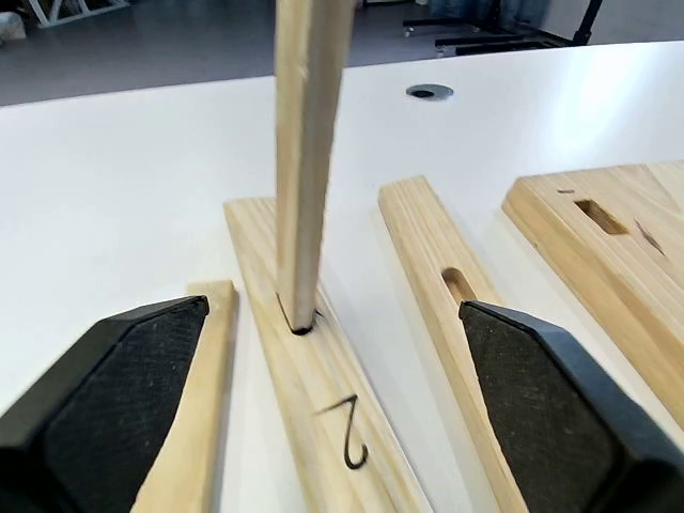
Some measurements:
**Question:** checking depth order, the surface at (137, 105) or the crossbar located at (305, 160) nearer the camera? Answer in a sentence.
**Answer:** For the surface at (137, 105) versus the crossbar located at (305, 160), closer to the camera is the crossbar located at (305, 160).

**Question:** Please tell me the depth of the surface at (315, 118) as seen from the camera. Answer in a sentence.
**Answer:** The range from the camera to the surface at (315, 118) is 8.5 cm.

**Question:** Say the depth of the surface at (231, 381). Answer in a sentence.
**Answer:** The depth at the surface at (231, 381) is 15.9 cm.

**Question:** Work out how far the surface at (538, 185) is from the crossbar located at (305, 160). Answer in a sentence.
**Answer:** The segment joining the surface at (538, 185) and the crossbar located at (305, 160) has a length of 19.0 cm.

